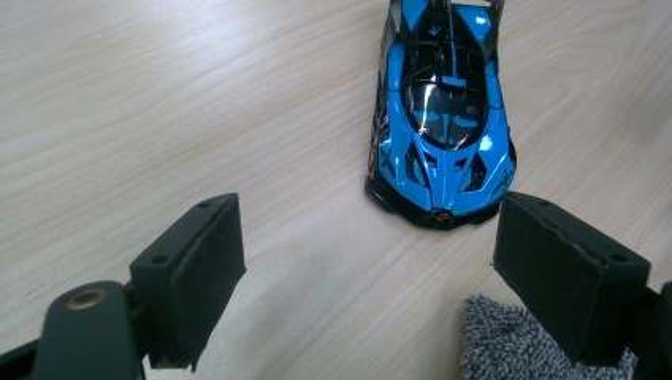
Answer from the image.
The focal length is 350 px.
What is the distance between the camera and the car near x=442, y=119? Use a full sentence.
From the lens, the car near x=442, y=119 is about 165 mm away.
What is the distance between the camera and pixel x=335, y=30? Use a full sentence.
From the lens, pixel x=335, y=30 is about 223 mm away.
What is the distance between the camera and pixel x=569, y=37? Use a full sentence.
From the lens, pixel x=569, y=37 is about 249 mm away.
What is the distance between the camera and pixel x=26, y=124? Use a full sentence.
From the lens, pixel x=26, y=124 is about 168 mm away.
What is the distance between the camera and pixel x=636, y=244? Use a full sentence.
From the lens, pixel x=636, y=244 is about 174 mm away.
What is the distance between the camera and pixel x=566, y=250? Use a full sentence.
From the lens, pixel x=566, y=250 is about 67 mm away.
